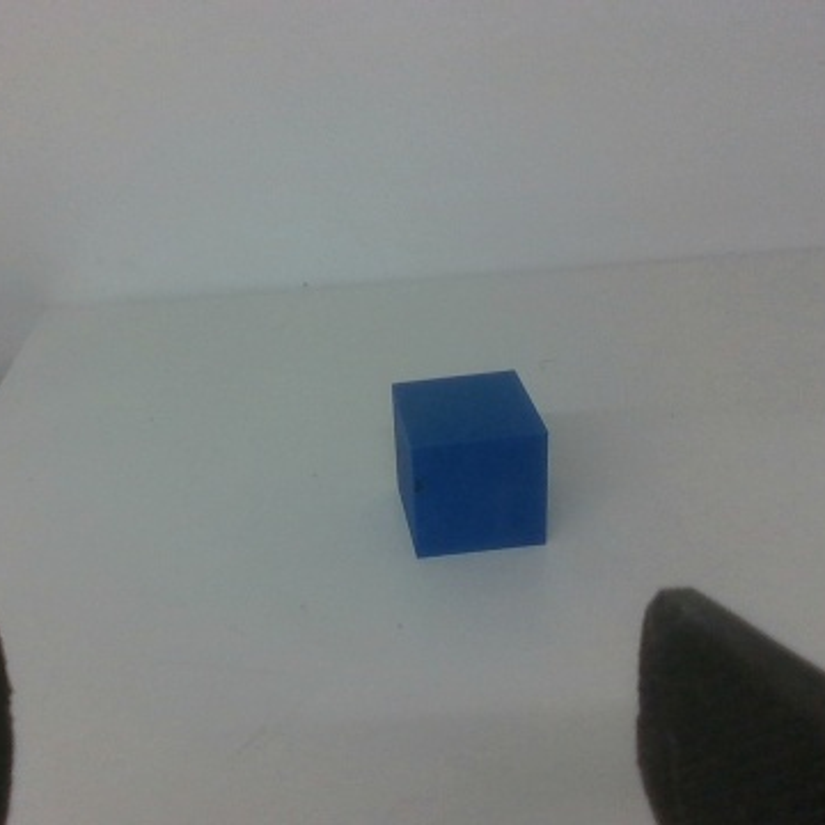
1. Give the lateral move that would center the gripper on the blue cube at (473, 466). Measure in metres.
0.059 to the right
